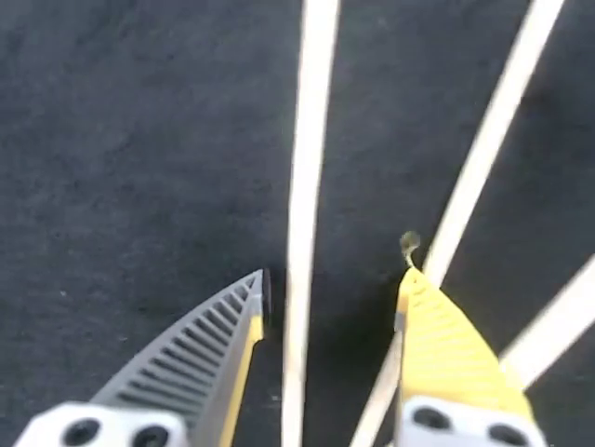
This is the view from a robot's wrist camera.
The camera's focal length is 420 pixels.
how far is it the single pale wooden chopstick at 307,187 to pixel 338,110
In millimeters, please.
~22 mm.

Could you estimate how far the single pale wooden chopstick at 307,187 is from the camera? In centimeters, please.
~11.8 cm.

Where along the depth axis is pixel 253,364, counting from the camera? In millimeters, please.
~138 mm.

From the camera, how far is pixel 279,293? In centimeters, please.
~13.0 cm.

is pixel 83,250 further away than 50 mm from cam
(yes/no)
Yes.

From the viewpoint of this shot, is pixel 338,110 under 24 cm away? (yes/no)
Yes.

